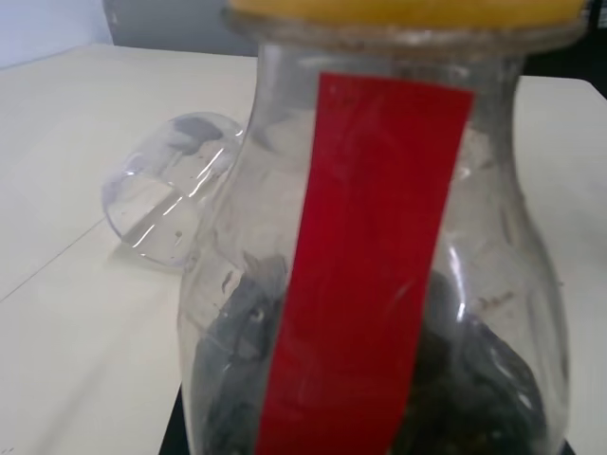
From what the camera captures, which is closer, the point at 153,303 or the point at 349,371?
the point at 349,371

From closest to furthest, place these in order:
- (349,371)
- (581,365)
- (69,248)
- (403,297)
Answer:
(349,371) → (403,297) → (581,365) → (69,248)

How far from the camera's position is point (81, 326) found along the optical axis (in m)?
0.183

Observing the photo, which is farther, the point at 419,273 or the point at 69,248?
the point at 69,248

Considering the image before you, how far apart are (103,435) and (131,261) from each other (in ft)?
0.339

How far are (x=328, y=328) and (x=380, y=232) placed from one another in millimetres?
40

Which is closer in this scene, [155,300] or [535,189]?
[155,300]

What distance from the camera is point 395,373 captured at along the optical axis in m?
0.072

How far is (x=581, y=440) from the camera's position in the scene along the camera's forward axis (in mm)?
138

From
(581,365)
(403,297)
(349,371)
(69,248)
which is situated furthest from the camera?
(69,248)

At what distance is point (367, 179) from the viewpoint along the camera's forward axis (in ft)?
0.390

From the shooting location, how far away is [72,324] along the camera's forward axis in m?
0.184

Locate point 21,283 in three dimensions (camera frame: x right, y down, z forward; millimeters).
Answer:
(-157, 30, 208)

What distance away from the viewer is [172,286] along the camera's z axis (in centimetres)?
20.3

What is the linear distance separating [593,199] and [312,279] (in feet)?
0.928

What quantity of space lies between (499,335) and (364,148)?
0.236 ft

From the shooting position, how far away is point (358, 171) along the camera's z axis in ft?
0.394

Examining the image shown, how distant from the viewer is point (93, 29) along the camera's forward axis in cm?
70.9

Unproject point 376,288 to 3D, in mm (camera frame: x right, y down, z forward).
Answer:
(20, 15, 99)

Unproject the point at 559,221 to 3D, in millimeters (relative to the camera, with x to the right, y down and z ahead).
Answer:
(177, -7, 254)

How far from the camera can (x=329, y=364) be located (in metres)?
0.074

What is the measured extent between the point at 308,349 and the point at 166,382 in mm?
109

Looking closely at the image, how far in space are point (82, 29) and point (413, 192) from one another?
808 millimetres
